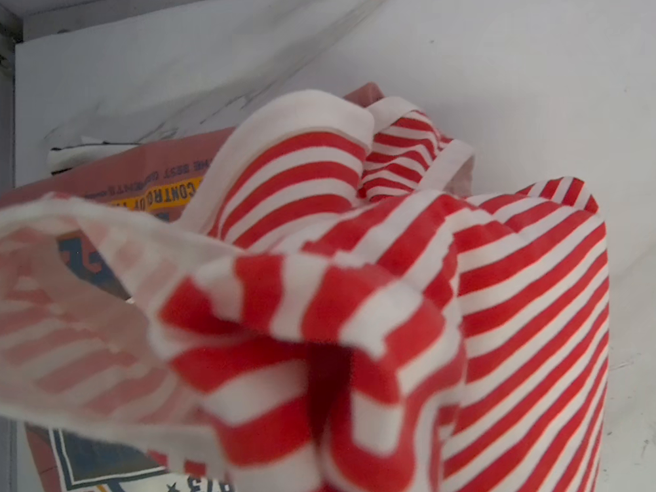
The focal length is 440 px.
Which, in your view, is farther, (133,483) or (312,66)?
(312,66)

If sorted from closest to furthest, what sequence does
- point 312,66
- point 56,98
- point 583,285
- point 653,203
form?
point 583,285 → point 653,203 → point 312,66 → point 56,98

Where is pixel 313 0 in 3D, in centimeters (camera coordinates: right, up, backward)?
(-0.8, 16.0, -31.6)

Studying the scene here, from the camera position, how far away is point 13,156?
393mm

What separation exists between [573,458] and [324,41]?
275 mm

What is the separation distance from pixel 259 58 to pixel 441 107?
132 millimetres

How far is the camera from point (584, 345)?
0.152 meters

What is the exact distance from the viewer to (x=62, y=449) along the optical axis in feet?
0.838

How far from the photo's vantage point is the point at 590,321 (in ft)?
0.516

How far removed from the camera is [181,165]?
251 mm

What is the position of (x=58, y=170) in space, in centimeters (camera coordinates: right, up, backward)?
(-16.3, 4.3, -30.1)

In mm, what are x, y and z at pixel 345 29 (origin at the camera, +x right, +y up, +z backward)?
(14, 139, -307)

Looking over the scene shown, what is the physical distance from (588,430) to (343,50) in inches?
10.17

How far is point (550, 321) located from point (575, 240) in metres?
0.037

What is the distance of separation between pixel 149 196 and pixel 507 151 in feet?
0.690

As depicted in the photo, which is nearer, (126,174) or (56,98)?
(126,174)

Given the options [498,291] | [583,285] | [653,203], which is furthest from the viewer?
[653,203]

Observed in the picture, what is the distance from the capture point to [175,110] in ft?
1.085

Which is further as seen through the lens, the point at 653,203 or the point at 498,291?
the point at 653,203

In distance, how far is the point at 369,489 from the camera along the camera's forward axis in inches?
2.41

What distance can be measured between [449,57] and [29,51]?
0.313 m

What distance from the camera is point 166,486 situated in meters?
0.236

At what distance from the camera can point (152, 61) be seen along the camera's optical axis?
341 mm
